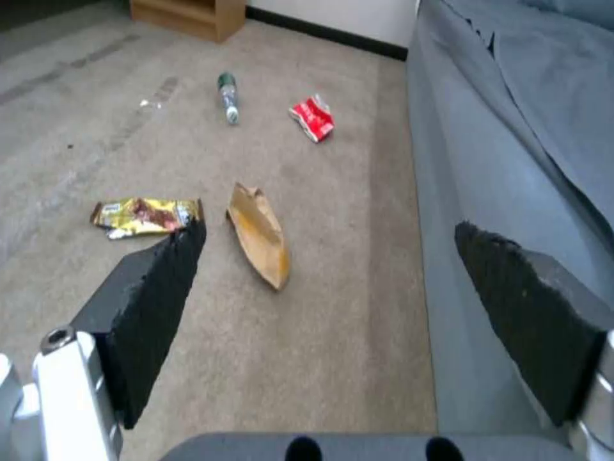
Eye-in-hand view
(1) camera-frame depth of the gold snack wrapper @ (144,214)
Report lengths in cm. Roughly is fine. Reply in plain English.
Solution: I'd estimate 59cm.
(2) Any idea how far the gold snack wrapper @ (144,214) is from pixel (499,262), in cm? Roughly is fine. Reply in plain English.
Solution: Straight line: 62cm.
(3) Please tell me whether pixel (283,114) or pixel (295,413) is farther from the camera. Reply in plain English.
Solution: Pixel (283,114) is deeper.
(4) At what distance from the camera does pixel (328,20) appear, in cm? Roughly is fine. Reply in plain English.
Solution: Approximately 153cm.
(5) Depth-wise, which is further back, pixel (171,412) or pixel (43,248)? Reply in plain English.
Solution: Pixel (43,248) sits farther back.
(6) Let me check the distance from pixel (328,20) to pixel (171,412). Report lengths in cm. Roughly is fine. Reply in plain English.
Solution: I get 151cm.
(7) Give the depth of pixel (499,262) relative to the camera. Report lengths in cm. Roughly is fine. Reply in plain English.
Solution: I'd say 10cm.
